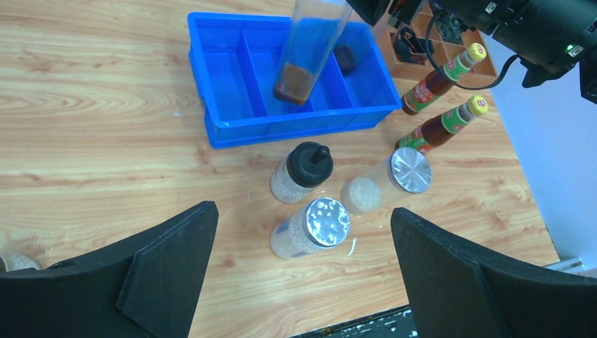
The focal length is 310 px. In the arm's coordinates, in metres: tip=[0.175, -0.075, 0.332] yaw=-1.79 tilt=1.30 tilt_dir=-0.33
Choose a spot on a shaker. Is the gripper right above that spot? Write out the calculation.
Shaker: at (316, 229)
Spot straight below the gripper: (221, 269)
Gap right in the image ≈ 0.083 m
Gap up in the image ≈ 0.035 m
Image right, in the arm's axes = (cos(yaw), sin(yaw)) = (cos(-1.79), sin(-1.79)) = (-0.217, -0.976)
Image up, in the arm's axes = (-sin(yaw), cos(yaw)) = (0.976, -0.217)
Move = gap right · image right + gap up · image up = 0.083 · (-0.217, -0.976) + 0.035 · (0.976, -0.217) = (0.016, -0.089) m
Goal = tip + move = (0.175, -0.075) + (0.016, -0.089) = (0.191, -0.164) m
Length of the move = √(0.016² + (-0.089)²) = 0.090 m
Lined up (within 0.02 m)? 0.090 ≥ 0.02, so no
